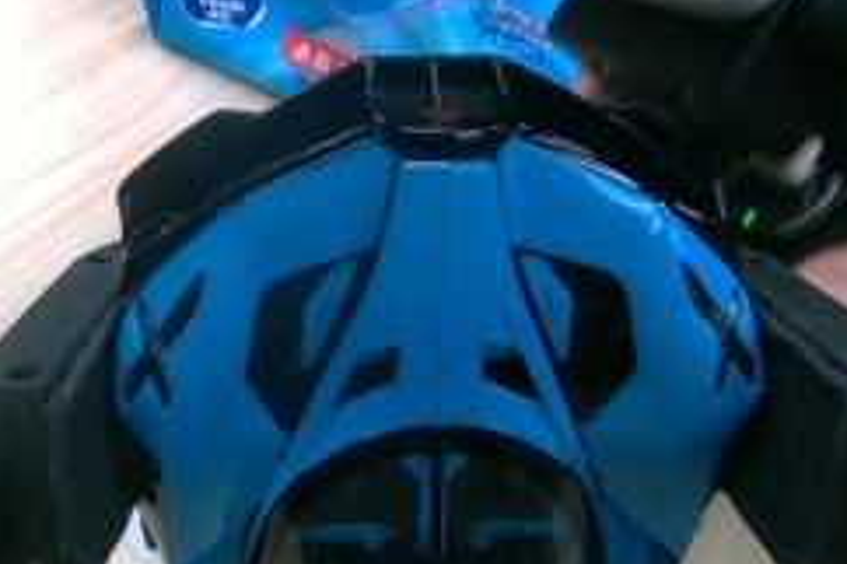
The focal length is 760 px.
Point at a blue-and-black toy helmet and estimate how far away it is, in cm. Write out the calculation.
Position in the image: (432, 383)
Edges: (113, 358), (757, 351)
Size in the image = √((757 - 113)² + (358 - 351)²) = 644 px
Actual size ≈ 6.2 cm
Distance = focal length × actual size / size in the image = 760 × 6.2 / 644 = 7.3 cm
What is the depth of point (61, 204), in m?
0.279
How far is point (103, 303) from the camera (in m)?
0.079
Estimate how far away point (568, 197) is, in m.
0.065
